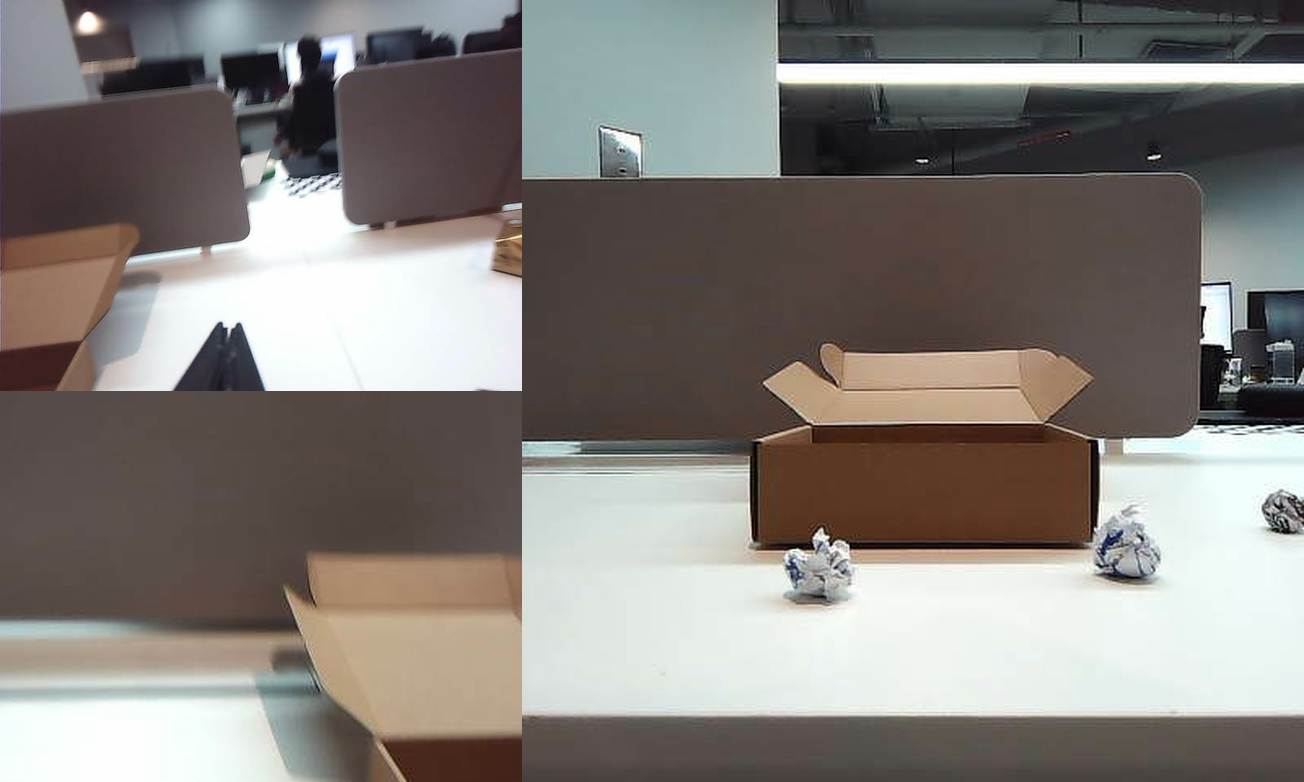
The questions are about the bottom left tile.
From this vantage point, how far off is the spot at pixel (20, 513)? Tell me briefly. 687mm.
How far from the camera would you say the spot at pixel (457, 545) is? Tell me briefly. Close to 794mm.
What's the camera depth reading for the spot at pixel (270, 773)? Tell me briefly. Looks like 551mm.
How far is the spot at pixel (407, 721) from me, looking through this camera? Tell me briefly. It's roughly 529mm from the lens.
